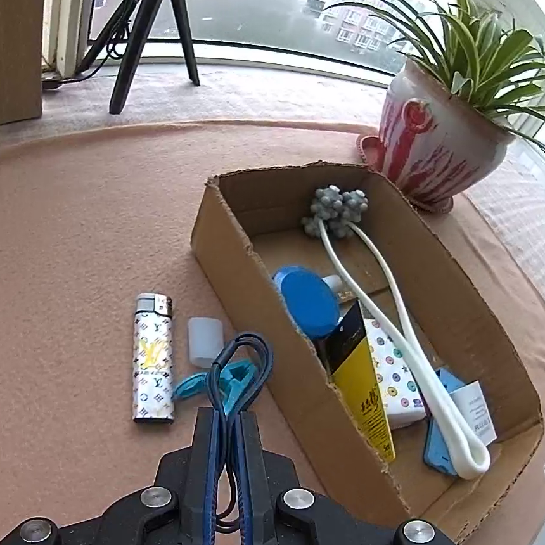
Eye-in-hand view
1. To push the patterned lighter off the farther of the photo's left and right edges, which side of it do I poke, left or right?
left
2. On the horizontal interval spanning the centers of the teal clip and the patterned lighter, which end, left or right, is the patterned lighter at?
left
